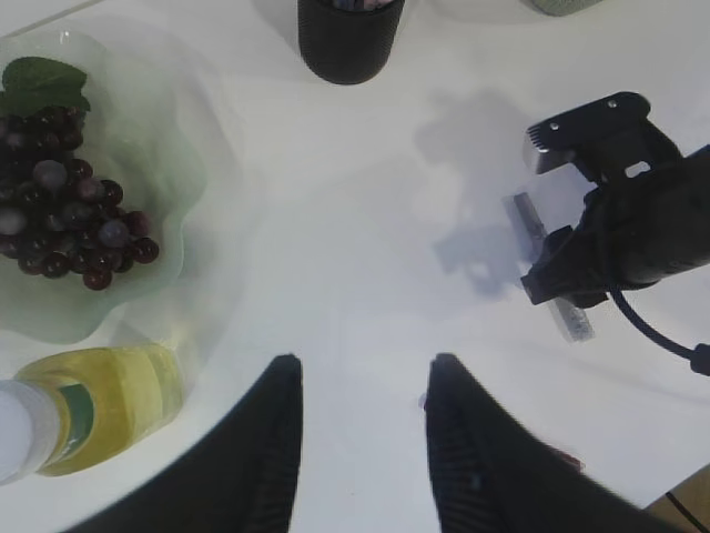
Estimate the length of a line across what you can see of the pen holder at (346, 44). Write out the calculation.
Real span ≈ 7.6 cm
Opposite edges: (298, 42), (392, 42)
Span in pixels = 392 - 298 = 94 px
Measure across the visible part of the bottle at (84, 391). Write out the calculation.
Real span ≈ 5.7 cm
Opposite edges: (79, 351), (95, 463)
Span in pixels = √((95 - 79)² + (463 - 351)²) = 113 px
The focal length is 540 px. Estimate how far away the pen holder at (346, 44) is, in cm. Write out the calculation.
Distance = focal length · real span / span in pixels = 540 · 7.6 / 94 = 43.7 cm
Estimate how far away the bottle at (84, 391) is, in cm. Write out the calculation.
Distance = focal length · real span / span in pixels = 540 · 5.7 / 113 = 27.2 cm
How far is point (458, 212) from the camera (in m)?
0.457
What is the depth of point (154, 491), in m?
0.070
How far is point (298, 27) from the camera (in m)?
0.440
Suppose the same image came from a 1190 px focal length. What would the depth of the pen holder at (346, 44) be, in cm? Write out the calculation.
Distance = focal length · real span / span in pixels = 1190 · 7.6 / 94 = 96.2 cm
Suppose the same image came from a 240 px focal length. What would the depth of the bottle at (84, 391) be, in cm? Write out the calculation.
Distance = focal length · real span / span in pixels = 240 · 5.7 / 113 = 12.1 cm
